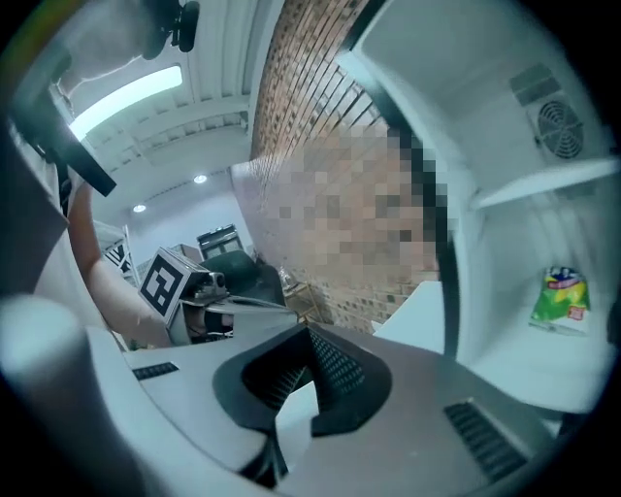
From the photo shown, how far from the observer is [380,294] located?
67.8 centimetres

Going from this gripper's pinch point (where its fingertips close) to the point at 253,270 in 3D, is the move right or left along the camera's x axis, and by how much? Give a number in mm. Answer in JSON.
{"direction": "left", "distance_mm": 256}

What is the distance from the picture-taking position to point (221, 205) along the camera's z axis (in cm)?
463.8

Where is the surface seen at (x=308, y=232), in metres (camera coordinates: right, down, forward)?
(-0.010, -0.128, 1.101)

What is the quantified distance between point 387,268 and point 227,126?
89.72 inches

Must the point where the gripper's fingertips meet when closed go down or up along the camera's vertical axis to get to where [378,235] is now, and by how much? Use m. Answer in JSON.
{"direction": "up", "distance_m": 0.111}

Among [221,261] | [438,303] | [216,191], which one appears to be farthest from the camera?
[216,191]

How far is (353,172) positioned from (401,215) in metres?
0.26

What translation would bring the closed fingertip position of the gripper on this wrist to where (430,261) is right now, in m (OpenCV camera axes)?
(0.410, -0.012, 0.302)

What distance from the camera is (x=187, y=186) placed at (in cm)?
419.7

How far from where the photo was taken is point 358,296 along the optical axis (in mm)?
852

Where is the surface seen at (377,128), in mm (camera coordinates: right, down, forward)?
(224, -395, 374)

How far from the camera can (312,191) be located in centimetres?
84.4

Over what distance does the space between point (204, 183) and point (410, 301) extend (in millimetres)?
6340

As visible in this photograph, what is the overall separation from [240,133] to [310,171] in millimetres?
1492

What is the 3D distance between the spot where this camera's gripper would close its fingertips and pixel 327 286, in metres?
1.10

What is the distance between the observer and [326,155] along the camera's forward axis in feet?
2.06

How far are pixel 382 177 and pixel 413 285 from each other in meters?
0.42

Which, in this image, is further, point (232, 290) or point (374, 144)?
point (232, 290)

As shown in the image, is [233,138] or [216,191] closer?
[233,138]

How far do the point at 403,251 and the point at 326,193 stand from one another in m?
0.47

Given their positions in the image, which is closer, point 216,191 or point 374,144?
point 374,144

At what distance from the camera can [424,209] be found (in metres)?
0.37

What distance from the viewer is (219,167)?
1.67 meters

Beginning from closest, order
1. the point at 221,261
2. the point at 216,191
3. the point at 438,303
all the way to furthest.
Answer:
the point at 438,303
the point at 221,261
the point at 216,191

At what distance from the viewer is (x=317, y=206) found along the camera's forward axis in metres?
0.86

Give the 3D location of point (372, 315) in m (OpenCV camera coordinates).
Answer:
(0.376, 0.399, 0.798)
